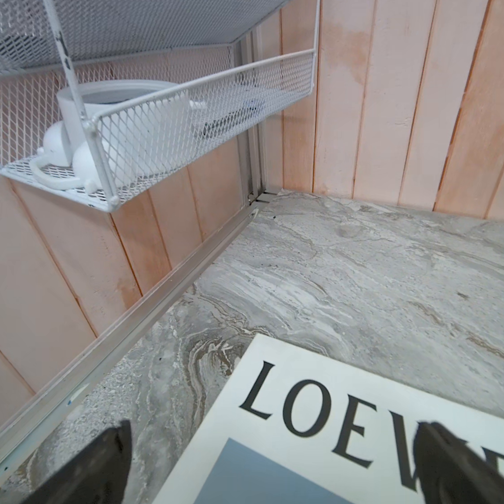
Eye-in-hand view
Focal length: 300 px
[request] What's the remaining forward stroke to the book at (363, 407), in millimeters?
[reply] 52 mm along the approach axis.
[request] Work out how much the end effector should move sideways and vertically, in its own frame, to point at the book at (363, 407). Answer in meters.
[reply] You'd move 0.049 m to the right and 0.053 m down.
